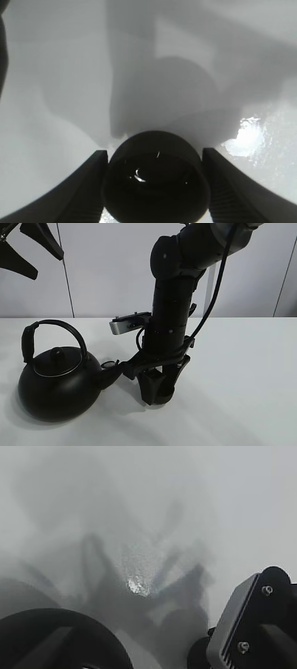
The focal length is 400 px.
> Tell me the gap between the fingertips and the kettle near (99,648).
Something like 6.3 inches.
